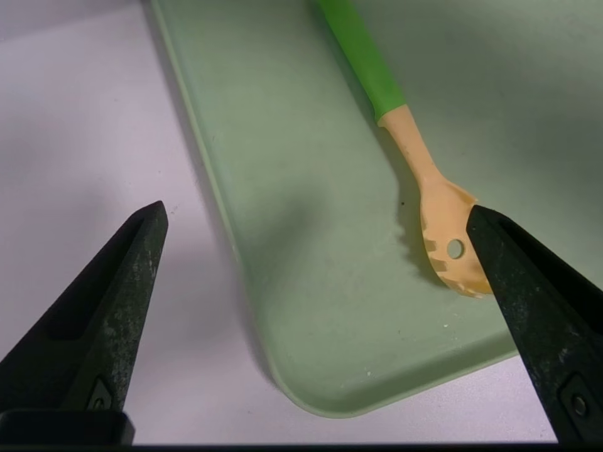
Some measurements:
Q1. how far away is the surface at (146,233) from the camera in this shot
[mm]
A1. 103mm

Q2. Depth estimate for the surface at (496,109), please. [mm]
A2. 215mm

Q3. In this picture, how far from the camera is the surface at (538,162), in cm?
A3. 21.6cm

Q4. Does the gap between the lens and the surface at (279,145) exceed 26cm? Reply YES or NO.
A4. NO

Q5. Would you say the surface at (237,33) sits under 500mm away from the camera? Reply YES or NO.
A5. YES

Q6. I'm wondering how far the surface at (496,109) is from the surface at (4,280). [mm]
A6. 259mm

